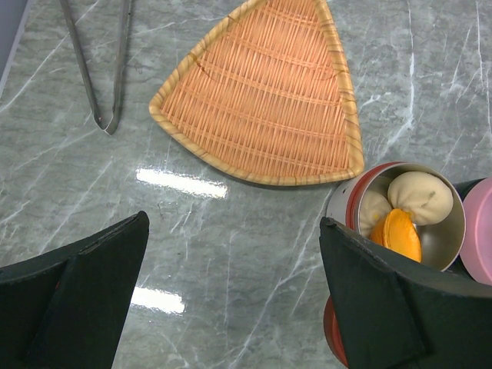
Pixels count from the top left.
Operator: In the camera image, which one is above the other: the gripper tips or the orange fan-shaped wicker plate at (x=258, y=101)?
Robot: The orange fan-shaped wicker plate at (x=258, y=101)
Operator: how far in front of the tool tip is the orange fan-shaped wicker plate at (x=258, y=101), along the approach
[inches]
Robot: ~8.4 in
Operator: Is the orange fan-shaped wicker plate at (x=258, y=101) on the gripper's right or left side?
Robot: Right
